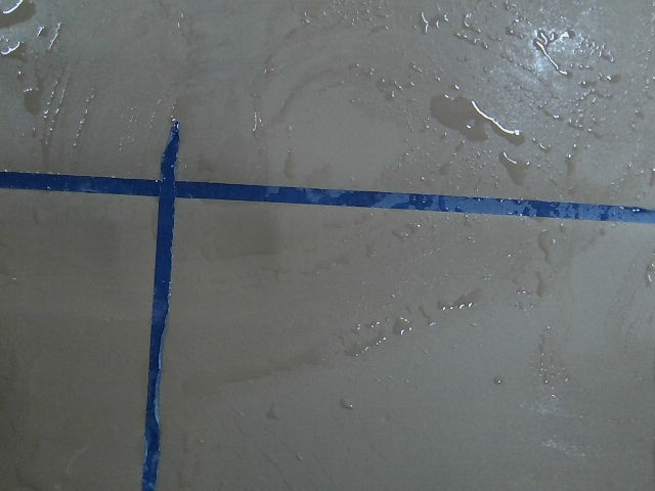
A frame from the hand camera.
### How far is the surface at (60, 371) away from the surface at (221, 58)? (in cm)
21.4

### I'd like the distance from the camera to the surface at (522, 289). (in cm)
29.8

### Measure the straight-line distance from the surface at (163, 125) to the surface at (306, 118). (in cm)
8.8

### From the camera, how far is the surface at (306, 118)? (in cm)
29.5

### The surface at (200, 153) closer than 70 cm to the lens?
Yes.

